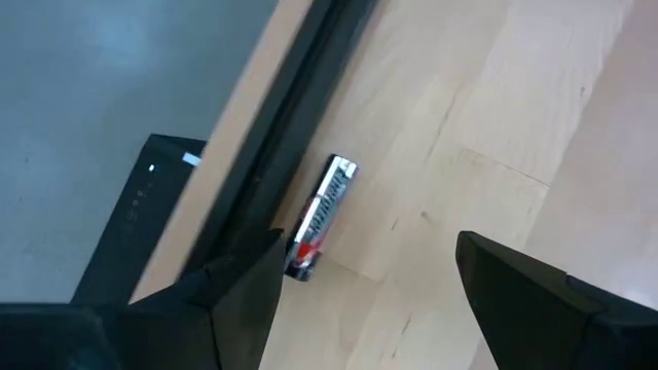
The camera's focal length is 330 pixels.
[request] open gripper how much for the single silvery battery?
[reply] Around 0.5 inches
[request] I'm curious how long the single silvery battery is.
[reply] Around 1.9 inches
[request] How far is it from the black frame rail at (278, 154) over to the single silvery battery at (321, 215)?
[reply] Around 1.1 inches
